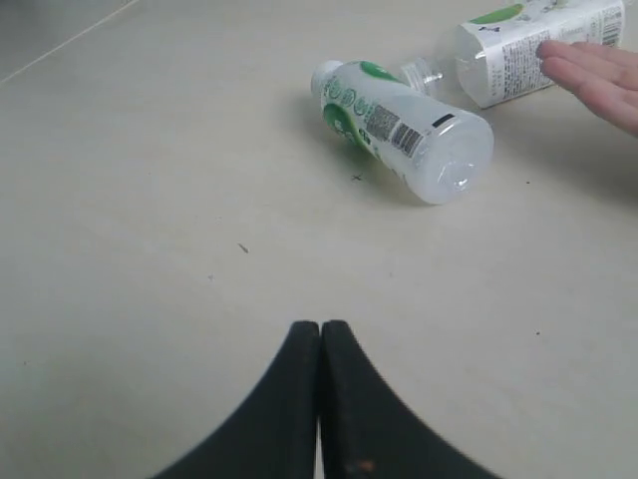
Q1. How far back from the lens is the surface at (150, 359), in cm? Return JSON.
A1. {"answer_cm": 32.3}

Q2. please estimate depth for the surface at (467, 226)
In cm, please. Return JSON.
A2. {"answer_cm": 33.3}

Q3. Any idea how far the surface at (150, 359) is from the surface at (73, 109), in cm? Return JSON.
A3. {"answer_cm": 44.1}

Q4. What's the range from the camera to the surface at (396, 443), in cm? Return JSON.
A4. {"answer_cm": 6.9}

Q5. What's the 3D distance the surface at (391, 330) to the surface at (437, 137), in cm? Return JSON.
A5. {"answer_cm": 12.3}

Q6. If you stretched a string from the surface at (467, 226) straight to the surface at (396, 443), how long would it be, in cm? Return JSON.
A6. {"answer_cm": 28.1}

